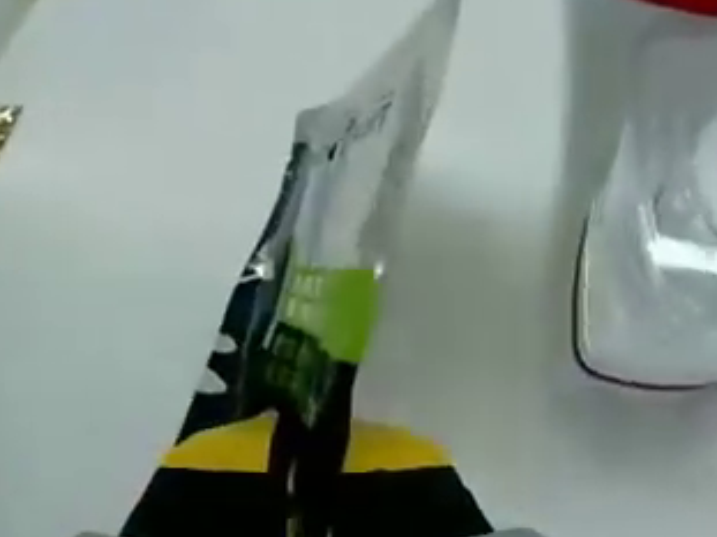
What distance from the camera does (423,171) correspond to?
0.170 metres

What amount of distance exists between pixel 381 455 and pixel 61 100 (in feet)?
1.035

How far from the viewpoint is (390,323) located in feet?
0.521

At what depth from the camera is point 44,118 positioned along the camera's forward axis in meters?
0.278

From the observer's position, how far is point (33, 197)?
252 mm

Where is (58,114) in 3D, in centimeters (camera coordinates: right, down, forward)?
(-20.0, -10.0, 27.1)

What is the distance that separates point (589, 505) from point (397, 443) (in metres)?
0.075

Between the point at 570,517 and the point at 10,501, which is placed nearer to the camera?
the point at 570,517

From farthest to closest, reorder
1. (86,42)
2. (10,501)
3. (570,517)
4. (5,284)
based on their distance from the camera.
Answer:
(86,42)
(5,284)
(10,501)
(570,517)

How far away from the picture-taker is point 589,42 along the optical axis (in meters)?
0.162

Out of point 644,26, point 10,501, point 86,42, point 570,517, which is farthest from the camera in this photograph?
point 86,42

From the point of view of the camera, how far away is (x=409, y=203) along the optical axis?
0.169 m

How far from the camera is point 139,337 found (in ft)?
0.626

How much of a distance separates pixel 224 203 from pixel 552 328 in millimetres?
135

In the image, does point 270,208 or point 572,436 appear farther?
point 270,208

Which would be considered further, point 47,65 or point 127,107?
point 47,65

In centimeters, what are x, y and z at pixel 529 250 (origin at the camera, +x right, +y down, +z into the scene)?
(5.5, -0.5, 15.0)

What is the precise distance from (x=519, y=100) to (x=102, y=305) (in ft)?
0.650

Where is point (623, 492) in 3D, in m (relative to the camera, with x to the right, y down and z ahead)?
(0.080, 0.068, 0.119)

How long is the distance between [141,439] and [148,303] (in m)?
0.058

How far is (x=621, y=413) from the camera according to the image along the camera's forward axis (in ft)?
0.412

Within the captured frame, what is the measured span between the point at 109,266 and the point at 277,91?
114 millimetres

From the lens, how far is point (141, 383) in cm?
18.3
